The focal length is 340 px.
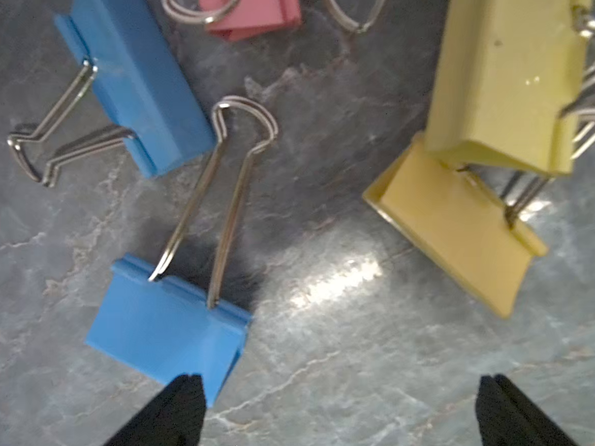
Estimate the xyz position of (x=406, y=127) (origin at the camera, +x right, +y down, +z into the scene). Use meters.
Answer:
(0.034, -0.028, 0.101)

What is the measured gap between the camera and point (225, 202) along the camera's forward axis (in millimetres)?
128

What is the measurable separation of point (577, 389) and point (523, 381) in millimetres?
18

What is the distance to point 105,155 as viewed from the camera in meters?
0.135

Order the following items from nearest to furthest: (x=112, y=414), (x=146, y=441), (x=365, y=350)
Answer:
1. (x=146, y=441)
2. (x=365, y=350)
3. (x=112, y=414)

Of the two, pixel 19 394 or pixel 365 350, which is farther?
pixel 19 394

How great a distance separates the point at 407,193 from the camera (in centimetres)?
9.0

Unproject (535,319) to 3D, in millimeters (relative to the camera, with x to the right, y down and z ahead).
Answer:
(82, 31, 110)

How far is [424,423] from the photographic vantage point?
0.137 metres

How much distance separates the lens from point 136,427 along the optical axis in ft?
0.261

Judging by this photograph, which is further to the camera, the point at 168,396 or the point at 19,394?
the point at 19,394

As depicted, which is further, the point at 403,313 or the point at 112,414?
the point at 112,414

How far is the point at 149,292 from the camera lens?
0.128m

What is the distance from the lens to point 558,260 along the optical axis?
102 mm

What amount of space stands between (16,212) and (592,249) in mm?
216

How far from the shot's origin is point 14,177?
0.492 ft

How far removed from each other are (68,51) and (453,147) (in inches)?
5.13

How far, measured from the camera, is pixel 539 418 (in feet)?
0.245

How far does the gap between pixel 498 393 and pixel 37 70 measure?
0.177 m

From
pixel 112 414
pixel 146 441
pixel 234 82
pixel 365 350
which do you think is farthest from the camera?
pixel 112 414

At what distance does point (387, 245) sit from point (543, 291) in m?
0.053

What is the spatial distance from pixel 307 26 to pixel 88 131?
8.9 centimetres

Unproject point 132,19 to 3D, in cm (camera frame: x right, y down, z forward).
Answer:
(-4.7, -5.5, 10.3)
